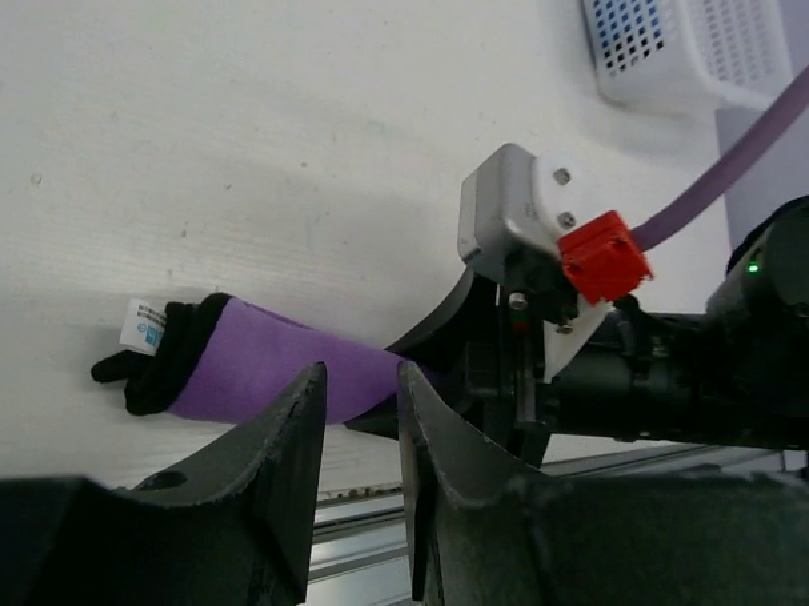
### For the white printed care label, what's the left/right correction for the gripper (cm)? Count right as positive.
-9.8

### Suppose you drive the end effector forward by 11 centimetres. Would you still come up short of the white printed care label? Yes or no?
No

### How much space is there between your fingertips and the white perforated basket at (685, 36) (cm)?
43.6

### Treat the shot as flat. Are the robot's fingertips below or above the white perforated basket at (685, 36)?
Below

